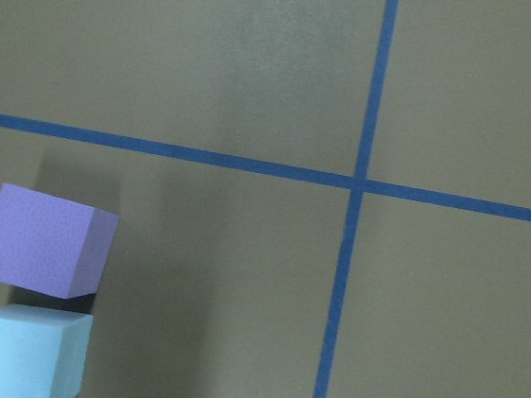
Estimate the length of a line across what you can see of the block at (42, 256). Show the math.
Real span ~ 6.0 cm
Edge pixels: (33, 290), (59, 198)
Apparent span = sqrt((59 - 33)**2 + (290 - 198)**2) = 96 px
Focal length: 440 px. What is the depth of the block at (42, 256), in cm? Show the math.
Depth = focal length * real span / apparent span = 440 * 6.0 / 96 = 27.5 cm
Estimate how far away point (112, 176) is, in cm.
34.1
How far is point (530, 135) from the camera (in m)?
0.353
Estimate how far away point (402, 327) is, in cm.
34.0
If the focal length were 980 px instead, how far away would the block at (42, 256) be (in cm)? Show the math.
Depth = focal length * real span / apparent span = 980 * 6.0 / 96 = 61.2 cm
